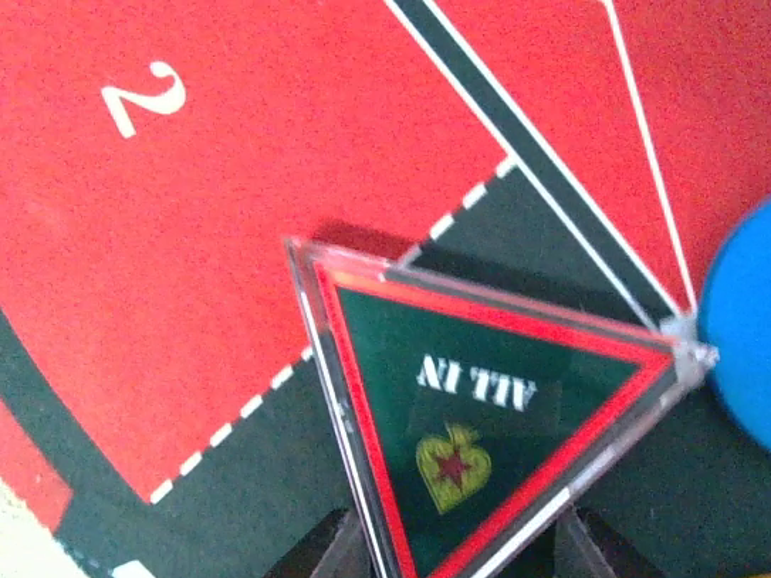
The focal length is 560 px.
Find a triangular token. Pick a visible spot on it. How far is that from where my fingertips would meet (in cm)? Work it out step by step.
Where the fingertips would meet: pixel (460, 540), depth ≈ 9.5 cm
Triangular token: pixel (480, 404), depth ≈ 9.4 cm
Ahead = object depth − fingertip depth = 9.4 − 9.5 = -0.1 cm
Right of the fingertips ≈ 0.3 cm
Down from the fingertips ≈ -2.4 cm
Total distance = √(ahead² + right² + down²) = √((-0.1)² + 0.3² + (-2.4)²) = 2.4 cm
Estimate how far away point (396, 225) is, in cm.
9.4
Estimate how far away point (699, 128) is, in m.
0.092
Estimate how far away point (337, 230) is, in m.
0.095
